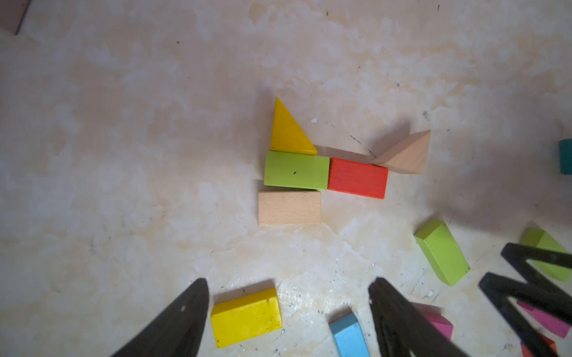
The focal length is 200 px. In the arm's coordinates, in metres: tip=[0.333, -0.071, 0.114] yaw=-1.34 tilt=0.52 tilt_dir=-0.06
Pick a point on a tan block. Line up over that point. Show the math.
Tan block: at (289, 208)
Where the gripper would land: (271, 234)
Gap right in the image ≈ 0.015 m
Gap up in the image ≈ 0.025 m
Image right, in the arm's axes = (cos(yaw), sin(yaw)) = (cos(-1.34), sin(-1.34)) = (0.229, -0.973)
Image up, in the arm's axes = (-sin(yaw), cos(yaw)) = (0.973, 0.229)
Move = gap right * image right + gap up * image up = 0.015 * (0.229, -0.973) + 0.025 * (0.973, 0.229) = (0.028, -0.009) m
Target = tip + move = (0.333, -0.071) + (0.028, -0.009) = (0.361, -0.080) m
Length of the move = sqrt(0.028^2 + (-0.009)^2) = 0.029 m
Lined up to begin with (within 0.02 m)? 0.029 >= 0.02, so no
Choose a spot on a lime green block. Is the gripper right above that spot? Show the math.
Lime green block: at (296, 170)
Where the gripper would land: (271, 234)
Gap right in the image ≈ 0.021 m
Gap up in the image ≈ 0.059 m
Image right, in the arm's axes = (cos(yaw), sin(yaw)) = (cos(-1.34), sin(-1.34)) = (0.229, -0.973)
Image up, in the arm's axes = (-sin(yaw), cos(yaw)) = (0.973, 0.229)
Move = gap right * image right + gap up * image up = 0.021 * (0.229, -0.973) + 0.059 * (0.973, 0.229) = (0.062, -0.007) m
Target = tip + move = (0.333, -0.071) + (0.062, -0.007) = (0.395, -0.078) m
Length of the move = sqrt(0.062^2 + (-0.007)^2) = 0.062 m
Lined up (within 0.02 m)? 0.062 >= 0.02, so no
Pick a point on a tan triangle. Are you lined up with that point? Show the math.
Tan triangle: at (405, 156)
Where the gripper would land: (271, 234)
Gap right in the image ≈ 0.120 m
Gap up in the image ≈ 0.069 m
Image right, in the arm's axes = (cos(yaw), sin(yaw)) = (cos(-1.34), sin(-1.34)) = (0.229, -0.973)
Image up, in the arm's axes = (-sin(yaw), cos(yaw)) = (0.973, 0.229)
Move = gap right * image right + gap up * image up = 0.120 * (0.229, -0.973) + 0.069 * (0.973, 0.229) = (0.095, -0.101) m
Target = tip + move = (0.333, -0.071) + (0.095, -0.101) = (0.428, -0.172) m
Length of the move = sqrt(0.095^2 + (-0.101)^2) = 0.139 m
Lined up (within 0.02 m)? 0.139 >= 0.02, so no
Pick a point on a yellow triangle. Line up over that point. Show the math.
Yellow triangle: at (287, 132)
Where the gripper would land: (271, 234)
Gap right in the image ≈ 0.011 m
Gap up in the image ≈ 0.087 m
Image right, in the arm's axes = (cos(yaw), sin(yaw)) = (cos(-1.34), sin(-1.34)) = (0.229, -0.973)
Image up, in the arm's axes = (-sin(yaw), cos(yaw)) = (0.973, 0.229)
Move = gap right * image right + gap up * image up = 0.011 * (0.229, -0.973) + 0.087 * (0.973, 0.229) = (0.087, 0.009) m
Target = tip + move = (0.333, -0.071) + (0.087, 0.009) = (0.420, -0.062) m
Length of the move = sqrt(0.087^2 + 0.009^2) = 0.087 m
Lined up to begin with (within 0.02 m)? 0.087 >= 0.02, so no
